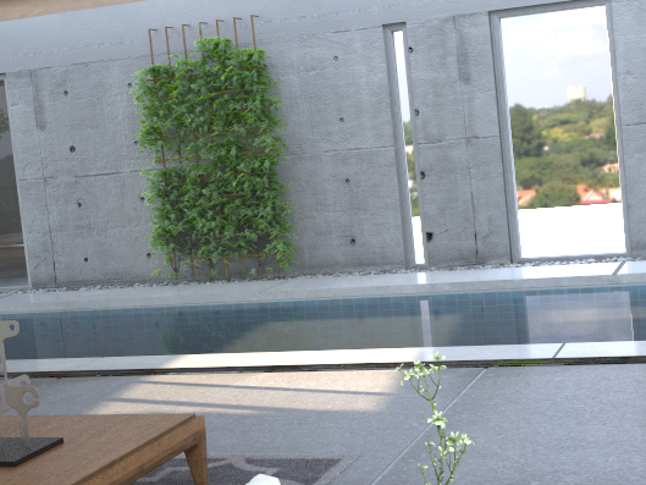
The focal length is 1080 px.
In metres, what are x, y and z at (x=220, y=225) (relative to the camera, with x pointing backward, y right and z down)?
(-11.48, -1.07, -0.18)

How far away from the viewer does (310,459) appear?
16.3ft

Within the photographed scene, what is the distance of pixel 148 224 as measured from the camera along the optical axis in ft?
39.6

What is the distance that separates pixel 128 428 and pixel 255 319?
16.1 feet

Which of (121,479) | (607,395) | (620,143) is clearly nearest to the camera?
(121,479)

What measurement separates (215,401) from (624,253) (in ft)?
17.2

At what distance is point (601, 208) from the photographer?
10237 millimetres

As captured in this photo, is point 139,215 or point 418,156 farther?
point 139,215

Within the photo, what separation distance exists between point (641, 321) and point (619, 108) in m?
3.17

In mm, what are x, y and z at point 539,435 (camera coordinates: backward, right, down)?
(-4927, 988, 882)

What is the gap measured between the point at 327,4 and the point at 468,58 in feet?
5.17

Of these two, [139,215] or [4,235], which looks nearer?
[139,215]

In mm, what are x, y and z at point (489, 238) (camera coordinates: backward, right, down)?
(-10624, 1642, -35)

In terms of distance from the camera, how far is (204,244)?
1157 cm

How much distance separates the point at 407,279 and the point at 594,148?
2.19m

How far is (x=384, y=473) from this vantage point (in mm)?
4698

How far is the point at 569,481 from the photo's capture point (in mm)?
4268

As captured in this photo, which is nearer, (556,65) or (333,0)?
(556,65)

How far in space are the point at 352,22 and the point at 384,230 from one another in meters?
2.13

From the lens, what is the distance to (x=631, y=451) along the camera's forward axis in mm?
4544

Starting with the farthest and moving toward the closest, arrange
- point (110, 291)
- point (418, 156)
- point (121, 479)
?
point (110, 291), point (418, 156), point (121, 479)

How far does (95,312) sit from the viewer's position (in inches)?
431

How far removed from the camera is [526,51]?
33.8 feet
